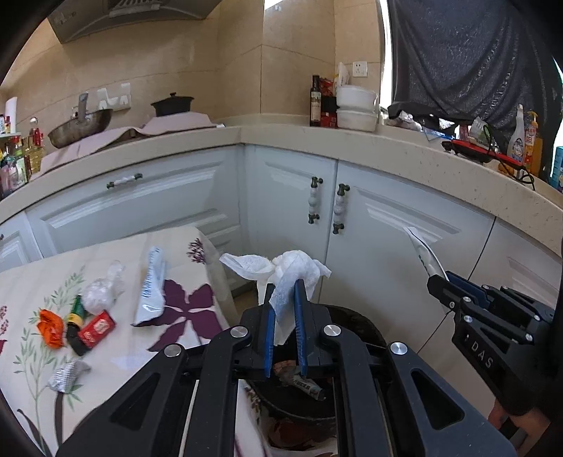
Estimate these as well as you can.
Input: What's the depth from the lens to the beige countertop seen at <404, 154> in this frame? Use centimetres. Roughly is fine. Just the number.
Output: 29
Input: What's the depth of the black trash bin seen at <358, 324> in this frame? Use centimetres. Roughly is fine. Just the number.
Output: 42
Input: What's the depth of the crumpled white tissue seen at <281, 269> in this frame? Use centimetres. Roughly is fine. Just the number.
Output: 13
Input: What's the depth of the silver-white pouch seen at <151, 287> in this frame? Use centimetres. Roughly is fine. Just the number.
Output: 21
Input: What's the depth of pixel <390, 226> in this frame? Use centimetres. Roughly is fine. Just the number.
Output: 39
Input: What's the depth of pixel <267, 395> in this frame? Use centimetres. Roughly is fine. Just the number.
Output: 35
